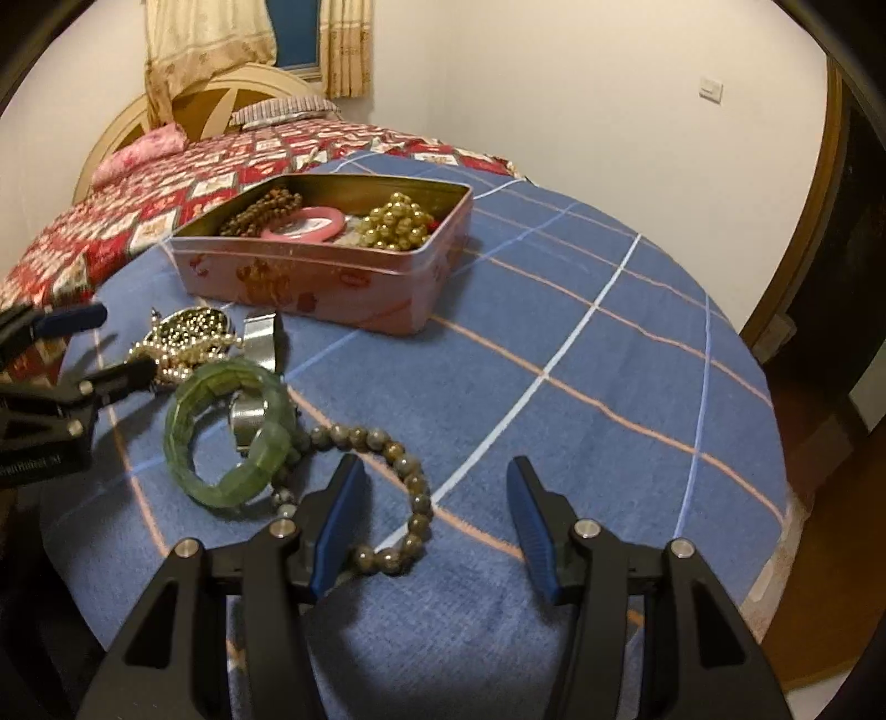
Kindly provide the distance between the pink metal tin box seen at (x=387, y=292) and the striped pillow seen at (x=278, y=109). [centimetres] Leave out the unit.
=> 207.7
